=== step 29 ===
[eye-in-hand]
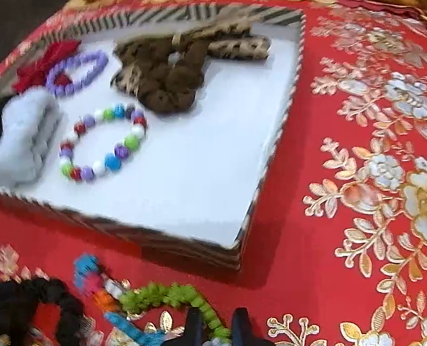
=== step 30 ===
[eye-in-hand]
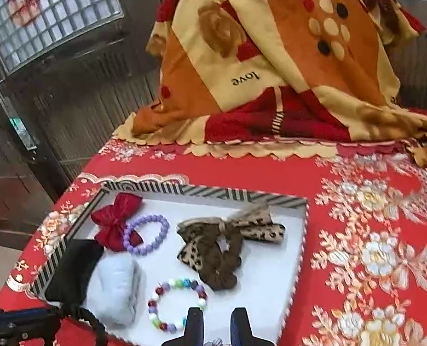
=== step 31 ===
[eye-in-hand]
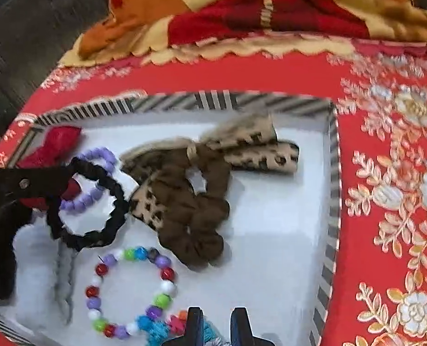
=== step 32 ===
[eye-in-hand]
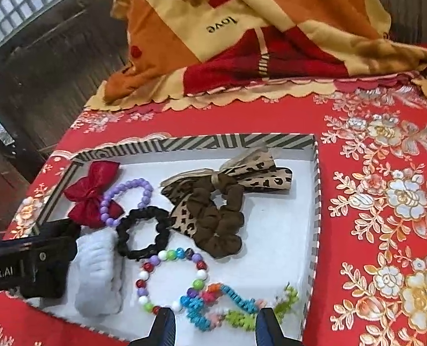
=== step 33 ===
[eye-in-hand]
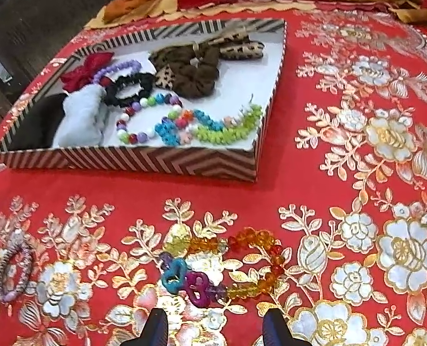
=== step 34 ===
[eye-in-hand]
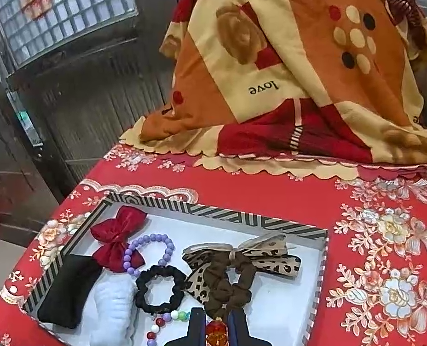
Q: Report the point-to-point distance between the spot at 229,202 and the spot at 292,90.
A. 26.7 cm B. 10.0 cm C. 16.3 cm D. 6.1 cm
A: A. 26.7 cm
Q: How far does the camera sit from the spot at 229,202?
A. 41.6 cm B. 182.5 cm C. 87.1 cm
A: A. 41.6 cm
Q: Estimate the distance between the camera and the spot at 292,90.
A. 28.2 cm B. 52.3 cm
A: B. 52.3 cm
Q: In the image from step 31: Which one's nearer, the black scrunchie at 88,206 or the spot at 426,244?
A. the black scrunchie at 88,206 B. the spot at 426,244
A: B. the spot at 426,244
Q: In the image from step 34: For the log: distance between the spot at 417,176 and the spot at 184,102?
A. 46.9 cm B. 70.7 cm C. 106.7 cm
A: A. 46.9 cm
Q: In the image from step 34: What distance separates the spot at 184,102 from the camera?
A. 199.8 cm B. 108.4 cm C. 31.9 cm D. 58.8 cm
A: D. 58.8 cm
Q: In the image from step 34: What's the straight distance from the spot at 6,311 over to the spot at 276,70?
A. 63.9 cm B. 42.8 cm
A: A. 63.9 cm
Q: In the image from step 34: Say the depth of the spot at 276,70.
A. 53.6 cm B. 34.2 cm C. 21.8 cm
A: A. 53.6 cm
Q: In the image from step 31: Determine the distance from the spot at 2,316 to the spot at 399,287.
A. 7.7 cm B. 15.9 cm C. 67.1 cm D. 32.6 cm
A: D. 32.6 cm
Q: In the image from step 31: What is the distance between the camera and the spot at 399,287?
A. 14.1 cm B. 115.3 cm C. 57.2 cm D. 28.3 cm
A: A. 14.1 cm
